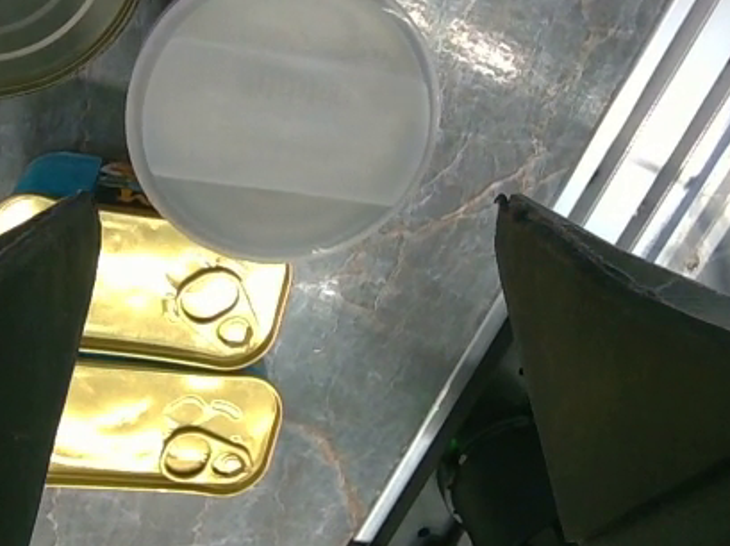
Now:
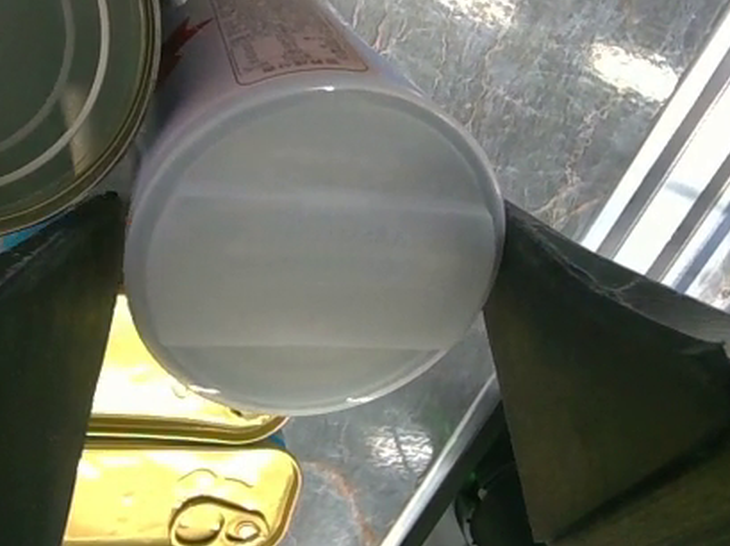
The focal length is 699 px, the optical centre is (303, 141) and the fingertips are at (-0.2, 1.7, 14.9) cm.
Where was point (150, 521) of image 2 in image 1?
[142, 449]
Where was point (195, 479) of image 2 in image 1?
[184, 406]
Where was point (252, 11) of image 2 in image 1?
out of view
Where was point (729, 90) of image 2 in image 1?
[681, 68]
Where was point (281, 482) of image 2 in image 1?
[264, 416]
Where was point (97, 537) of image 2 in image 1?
[92, 463]
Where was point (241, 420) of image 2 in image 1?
[227, 348]
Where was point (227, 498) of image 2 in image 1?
[214, 429]
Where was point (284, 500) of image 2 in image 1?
[267, 435]
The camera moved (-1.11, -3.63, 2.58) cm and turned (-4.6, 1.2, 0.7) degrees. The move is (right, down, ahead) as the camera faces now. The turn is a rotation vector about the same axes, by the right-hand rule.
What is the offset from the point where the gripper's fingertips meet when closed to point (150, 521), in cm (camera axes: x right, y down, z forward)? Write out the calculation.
In image 1: (142, 449)
Lens distortion: small
Corrected for the turn = (142, 449) rotated by (4.6, -1.2, -0.7) degrees = (135, 387)
Disparity in y = 387 − 521 = -134 px
Pixels from centre = 387 − 141 = 246 px
Depth = (focal length × move down − pixels from centre × move ahead) ÷ disparity = (699 × (-3.63) − 246 × 2.58) ÷ (-134) = (-2537.37 − 634.68) ÷ (-134) = -3172.05 ÷ (-134) = 23.7 cm
Right of the camera ≈ -5.2 cm
Down from the camera ≈ 13.1 cm
Offset = (right, down, depth) − fingertips = (-5.2, 13.1, 23.7) − (-0.2, 1.7, 14.9) = (-5.0, 11.4, 8.8) cm
If I closed now, would that point be between the fingertips? no
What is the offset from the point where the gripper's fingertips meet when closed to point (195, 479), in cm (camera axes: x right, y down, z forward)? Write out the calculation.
In image 1: (184, 406)
Lens distortion: small
Corrected for the turn = (184, 406) rotated by (4.6, -1.2, -0.7) degrees = (175, 346)
Disparity in y = 346 − 479 = -133 px
Pixels from centre = 346 − 141 = 205 px
Depth = (focal length × move down − pixels from centre × move ahead) ÷ disparity = (699 × (-3.63) − 205 × 2.58) ÷ (-133) = (-2537.37 − 528.9) ÷ (-133) = -3066.27 ÷ (-133) = 23.1 cm
Right of the camera = (x − centre x) × depth ÷ focal length = (195 − 303) × 23.1 ÷ 699 = -3.6 cm
Down from the camera = (y − centre y) × depth ÷ focal length = (479 − 141) × 23.1 ÷ 699 = 11.2 cm
Offset = (right, down, depth) − fingertips = (-3.6, 11.2, 23.1) − (-0.2, 1.7, 14.9) = (-3.4, 9.5, 8.2) cm
If I closed now, would that point be between the fingertips? no
